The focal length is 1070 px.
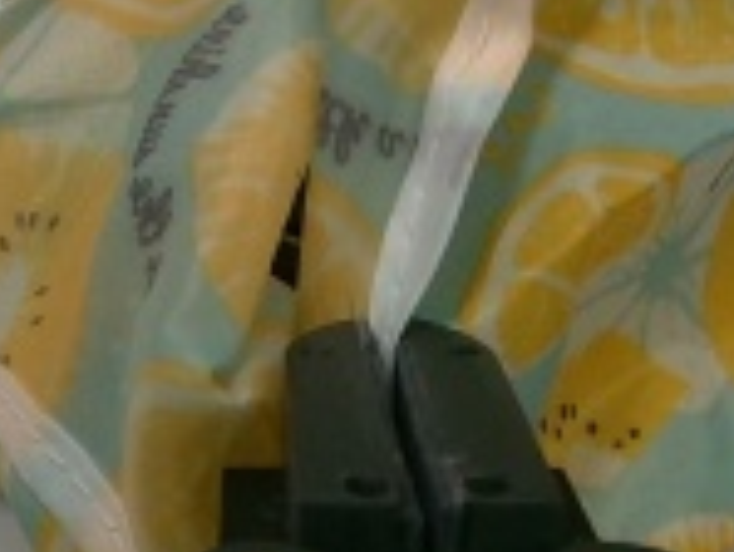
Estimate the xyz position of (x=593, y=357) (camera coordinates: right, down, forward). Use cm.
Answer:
(3.1, 1.2, 15.2)

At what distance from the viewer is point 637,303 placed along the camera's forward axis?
0.505 feet

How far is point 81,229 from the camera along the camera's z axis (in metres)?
0.13

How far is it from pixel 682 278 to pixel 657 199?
0.065ft

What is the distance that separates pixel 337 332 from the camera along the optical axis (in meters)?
0.11

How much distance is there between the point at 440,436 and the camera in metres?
0.09

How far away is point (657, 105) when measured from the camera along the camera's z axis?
149 mm

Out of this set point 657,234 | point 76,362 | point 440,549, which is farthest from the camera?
point 657,234

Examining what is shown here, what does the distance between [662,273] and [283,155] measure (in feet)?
0.21

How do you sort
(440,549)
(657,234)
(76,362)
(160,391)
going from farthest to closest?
1. (657,234)
2. (76,362)
3. (160,391)
4. (440,549)

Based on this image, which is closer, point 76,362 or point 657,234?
point 76,362

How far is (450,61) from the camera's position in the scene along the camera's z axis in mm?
118

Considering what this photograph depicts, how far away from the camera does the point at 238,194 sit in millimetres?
123

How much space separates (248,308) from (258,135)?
2.2cm

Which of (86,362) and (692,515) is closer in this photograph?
(86,362)

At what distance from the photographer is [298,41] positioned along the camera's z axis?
0.12m

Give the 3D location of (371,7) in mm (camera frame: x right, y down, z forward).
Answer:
(0, -29, 120)

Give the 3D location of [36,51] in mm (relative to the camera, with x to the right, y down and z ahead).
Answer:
(-45, -31, 145)

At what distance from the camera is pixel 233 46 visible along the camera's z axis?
0.12 m

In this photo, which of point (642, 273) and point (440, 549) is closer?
point (440, 549)

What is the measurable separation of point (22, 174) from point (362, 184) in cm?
5.2

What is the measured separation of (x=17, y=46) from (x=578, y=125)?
0.250ft

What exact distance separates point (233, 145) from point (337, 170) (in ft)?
0.04
